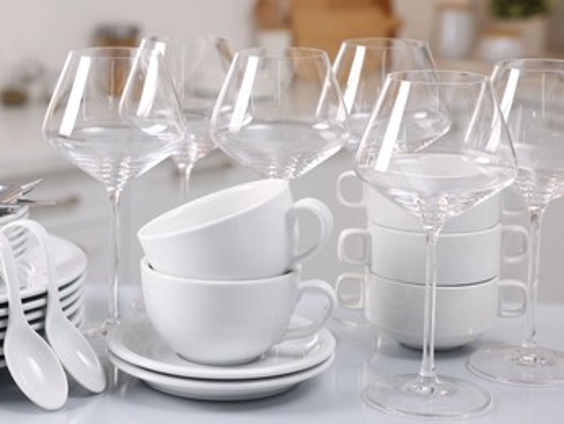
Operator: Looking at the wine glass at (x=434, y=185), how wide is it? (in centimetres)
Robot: 9.7 centimetres
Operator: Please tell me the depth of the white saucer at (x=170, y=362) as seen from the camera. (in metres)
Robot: 1.350 metres
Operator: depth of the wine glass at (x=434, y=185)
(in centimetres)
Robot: 130.3 centimetres
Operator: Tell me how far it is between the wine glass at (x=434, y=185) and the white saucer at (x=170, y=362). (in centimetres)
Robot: 21.6 centimetres
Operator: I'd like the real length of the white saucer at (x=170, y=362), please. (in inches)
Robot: 6.0 inches
